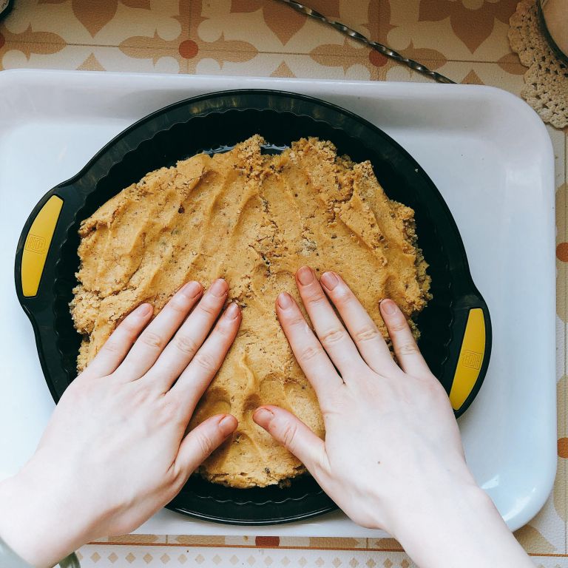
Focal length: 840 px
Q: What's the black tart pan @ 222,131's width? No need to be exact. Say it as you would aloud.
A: Two hundred ninety-nine millimetres
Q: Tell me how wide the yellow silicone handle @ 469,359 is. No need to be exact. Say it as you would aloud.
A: Sixteen millimetres
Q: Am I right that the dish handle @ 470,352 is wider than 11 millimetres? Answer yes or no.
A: Yes
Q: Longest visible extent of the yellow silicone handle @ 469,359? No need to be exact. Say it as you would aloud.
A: Seventy-three millimetres
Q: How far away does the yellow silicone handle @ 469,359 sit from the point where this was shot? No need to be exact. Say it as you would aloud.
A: Five hundred eighty-one millimetres
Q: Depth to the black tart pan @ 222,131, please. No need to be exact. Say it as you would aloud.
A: Five hundred ninety-six millimetres
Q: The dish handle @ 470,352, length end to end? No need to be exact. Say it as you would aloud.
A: Eighty-two millimetres
